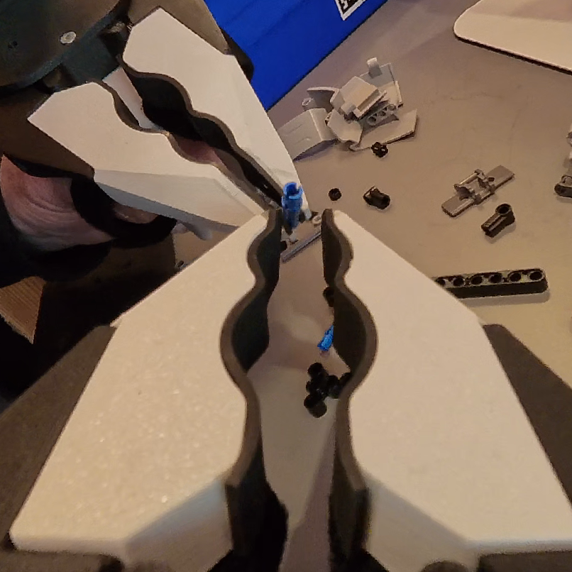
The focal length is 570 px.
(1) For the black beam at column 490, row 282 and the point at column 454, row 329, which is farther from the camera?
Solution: the black beam at column 490, row 282
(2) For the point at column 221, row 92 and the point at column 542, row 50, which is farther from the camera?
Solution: the point at column 542, row 50
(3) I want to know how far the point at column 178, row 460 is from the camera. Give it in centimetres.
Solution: 7.3 centimeters
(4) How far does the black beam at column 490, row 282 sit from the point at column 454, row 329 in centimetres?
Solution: 16.0 centimeters
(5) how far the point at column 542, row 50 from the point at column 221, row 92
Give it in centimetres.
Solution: 25.5 centimeters
